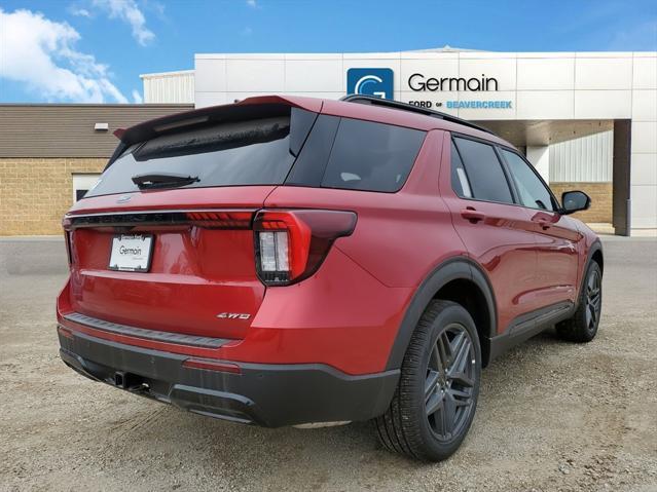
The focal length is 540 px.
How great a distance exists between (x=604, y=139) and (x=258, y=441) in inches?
1131

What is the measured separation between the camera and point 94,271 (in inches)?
103

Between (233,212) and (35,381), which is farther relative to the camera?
(35,381)

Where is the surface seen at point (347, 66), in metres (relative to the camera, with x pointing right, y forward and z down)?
(0.58, 17.11, -5.67)

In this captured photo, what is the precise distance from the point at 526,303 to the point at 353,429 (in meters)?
1.40

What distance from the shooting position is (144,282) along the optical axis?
2314mm

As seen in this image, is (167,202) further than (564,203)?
No

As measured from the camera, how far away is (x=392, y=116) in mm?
2688

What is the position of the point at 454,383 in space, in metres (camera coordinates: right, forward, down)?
(0.65, 2.79, 0.71)

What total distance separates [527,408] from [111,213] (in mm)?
2652

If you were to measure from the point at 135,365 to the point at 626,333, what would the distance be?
4.81 metres

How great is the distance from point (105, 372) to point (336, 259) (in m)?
1.23

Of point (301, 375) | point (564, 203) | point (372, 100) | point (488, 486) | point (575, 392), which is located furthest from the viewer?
point (564, 203)

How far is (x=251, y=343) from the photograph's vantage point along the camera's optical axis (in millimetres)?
1983

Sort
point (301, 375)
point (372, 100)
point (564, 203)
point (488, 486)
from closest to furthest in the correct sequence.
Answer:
point (301, 375) < point (488, 486) < point (372, 100) < point (564, 203)

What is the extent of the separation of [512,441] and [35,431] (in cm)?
269

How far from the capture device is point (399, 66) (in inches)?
679

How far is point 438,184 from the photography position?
2.73 meters

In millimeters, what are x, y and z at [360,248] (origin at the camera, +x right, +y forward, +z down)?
(125, 2125, 8)

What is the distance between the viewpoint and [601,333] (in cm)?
533

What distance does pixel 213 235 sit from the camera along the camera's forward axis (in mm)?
2111

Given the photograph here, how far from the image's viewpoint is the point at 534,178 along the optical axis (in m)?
4.22

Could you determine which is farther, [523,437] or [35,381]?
[35,381]
